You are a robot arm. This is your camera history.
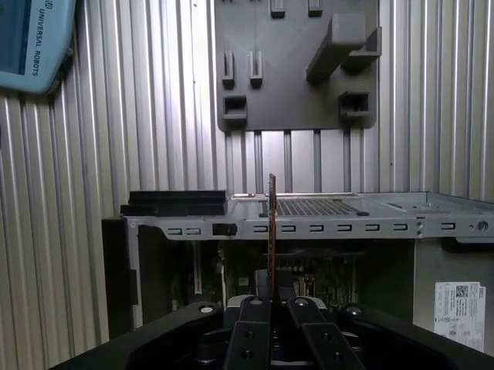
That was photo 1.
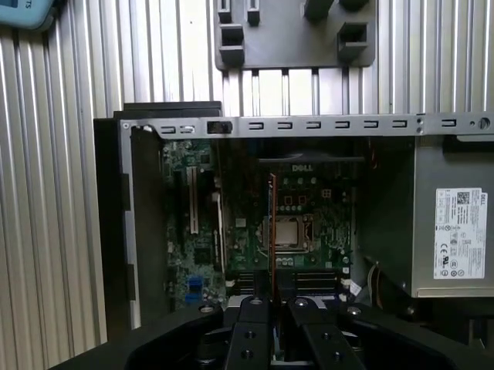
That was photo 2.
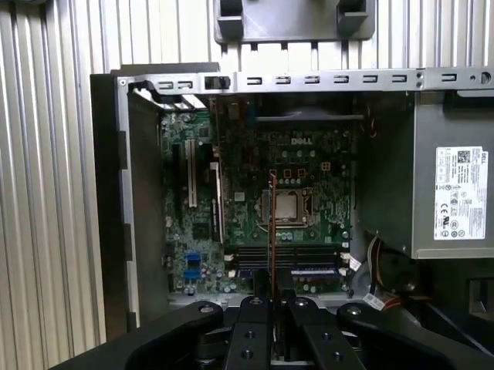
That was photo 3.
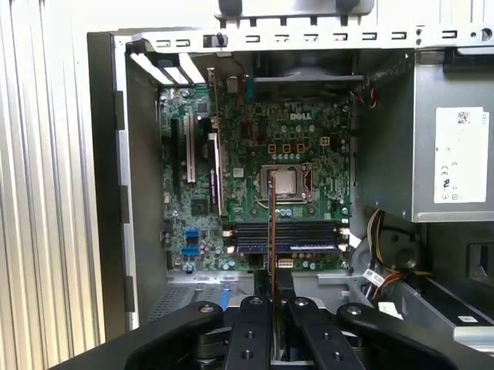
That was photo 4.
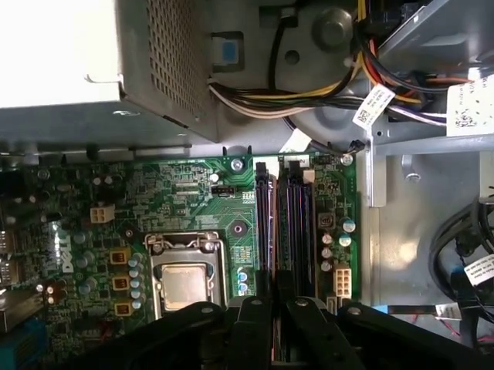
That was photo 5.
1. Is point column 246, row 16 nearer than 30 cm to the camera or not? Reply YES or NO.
YES
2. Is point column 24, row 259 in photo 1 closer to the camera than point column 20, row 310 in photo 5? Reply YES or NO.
NO
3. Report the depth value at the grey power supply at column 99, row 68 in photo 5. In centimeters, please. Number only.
6.0
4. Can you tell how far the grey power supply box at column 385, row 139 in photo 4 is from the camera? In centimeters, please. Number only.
30.6
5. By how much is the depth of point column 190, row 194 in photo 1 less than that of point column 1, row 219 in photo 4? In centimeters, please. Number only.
15.4
